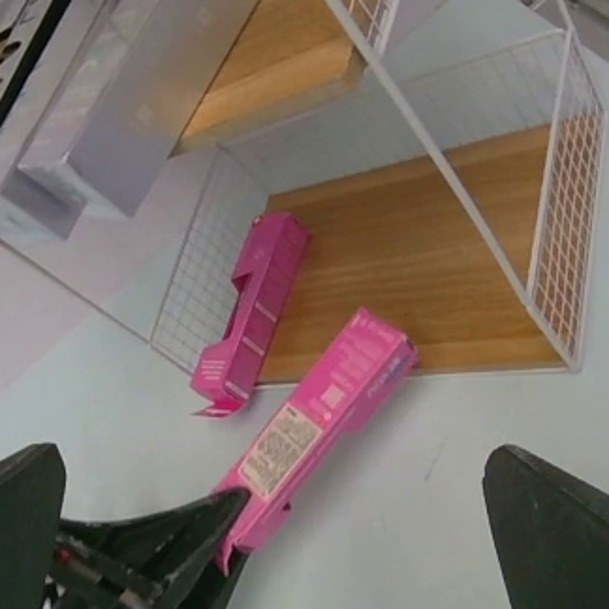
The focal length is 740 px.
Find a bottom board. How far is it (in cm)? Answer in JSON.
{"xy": [395, 249], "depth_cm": 53.8}
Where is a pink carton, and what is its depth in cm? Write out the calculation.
Position in the image: (371, 356)
Edge pixels: (224, 540), (394, 327)
Apparent size = √((394 - 224)² + (540 - 327)²) = 273 px
Real size ≈ 16.0 cm
Distance = focal length · real size / apparent size = 740 · 16.0 / 273 = 43.4 cm
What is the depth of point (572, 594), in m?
0.107
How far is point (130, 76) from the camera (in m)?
0.292
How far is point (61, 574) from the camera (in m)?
0.420
